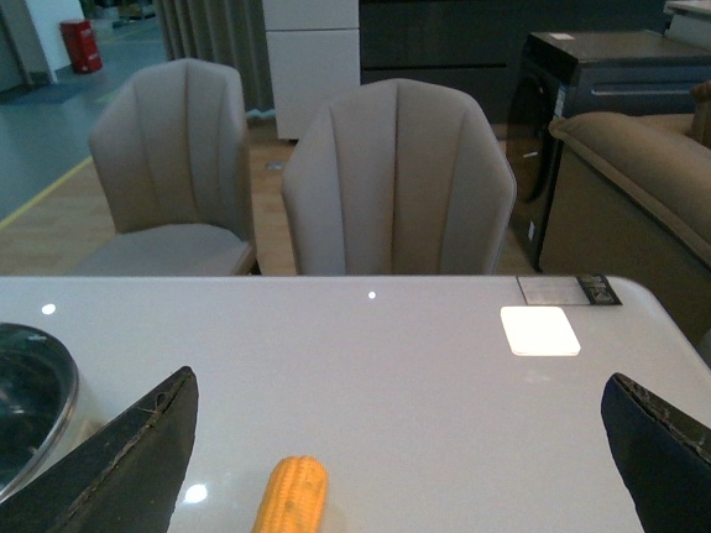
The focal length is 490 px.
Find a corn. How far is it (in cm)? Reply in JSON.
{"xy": [287, 513], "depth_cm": 37.7}
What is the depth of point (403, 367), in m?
0.623
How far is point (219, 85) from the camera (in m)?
1.181
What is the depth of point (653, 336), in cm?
66.4
